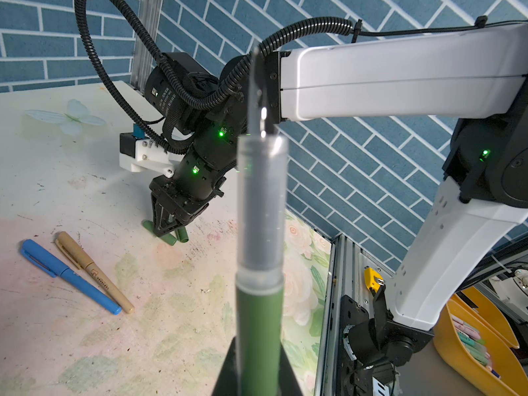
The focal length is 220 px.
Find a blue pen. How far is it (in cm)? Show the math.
Location: (32, 250)
Endpoints: (22, 244), (117, 314)
Span in the image = √((117 − 22)² + (314 − 244)²) = 118 px
Real span ≈ 13.6 cm
Depth = focal length × real span / span in the image = 220 × 13.6 / 118 = 25.4 cm
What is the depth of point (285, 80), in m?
0.200
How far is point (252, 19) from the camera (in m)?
0.474
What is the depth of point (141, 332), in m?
0.278
